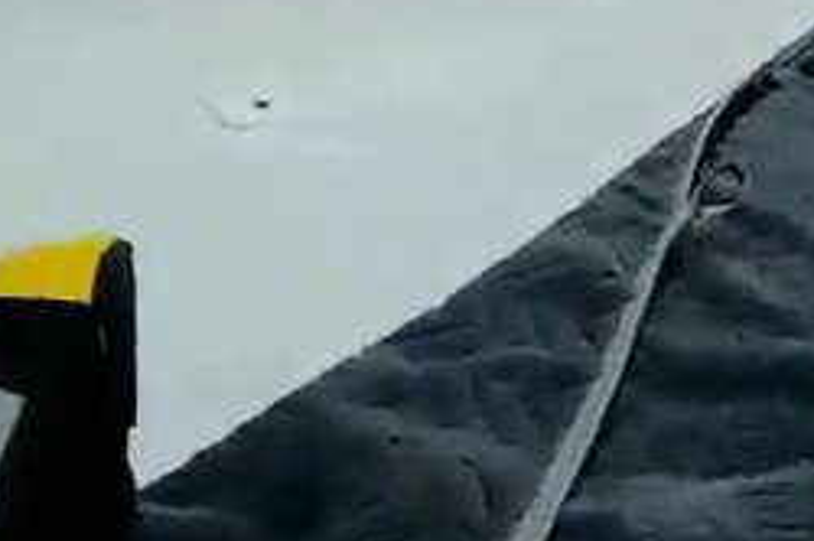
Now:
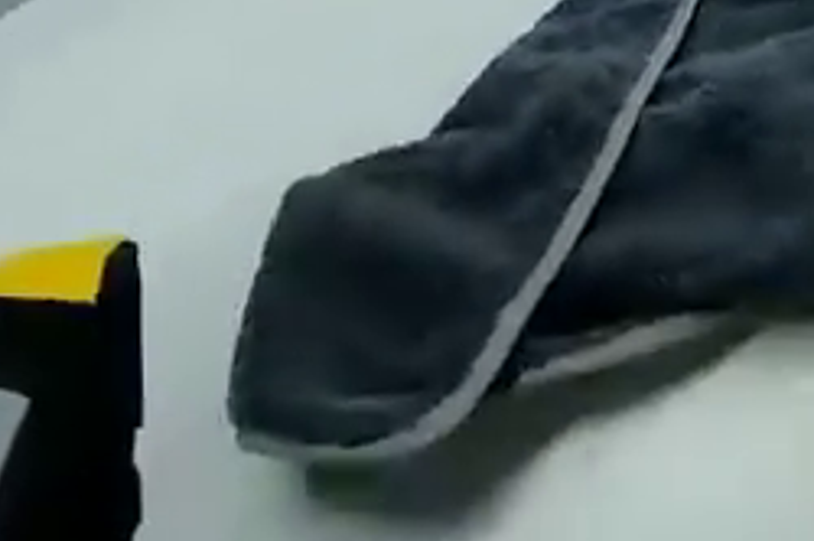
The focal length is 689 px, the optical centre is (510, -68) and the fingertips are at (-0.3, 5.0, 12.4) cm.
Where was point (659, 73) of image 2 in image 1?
[558, 505]
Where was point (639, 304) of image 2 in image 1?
out of view
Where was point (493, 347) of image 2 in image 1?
out of view
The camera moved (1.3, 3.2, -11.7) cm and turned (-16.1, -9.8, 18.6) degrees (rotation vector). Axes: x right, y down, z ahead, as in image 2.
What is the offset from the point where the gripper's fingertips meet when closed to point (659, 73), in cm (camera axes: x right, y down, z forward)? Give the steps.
In image 1: (558, 505)
Lens distortion: too large to triangulate
Depth ≈ 26.8 cm
Right of the camera ≈ 6.0 cm
Down from the camera ≈ 5.6 cm
From the fingertips = (right, down, depth) − fingertips = (6.0, 5.6, 26.8) − (-0.3, 5.0, 12.4) = (6.3, 0.6, 14.4) cm
Would closing now pinch that exact spot? no
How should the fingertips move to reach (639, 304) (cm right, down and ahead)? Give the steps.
In image 1: out of view, so can't triangulate
Depth ≈ 17.3 cm
Right of the camera ≈ 3.7 cm
Down from the camera ≈ 10.6 cm
From the fingertips = (right, down, depth) − fingertips = (3.7, 10.6, 17.3) − (-0.3, 5.0, 12.4) = (4.0, 5.6, 4.9) cm
Would closing now pinch that exact spot? no
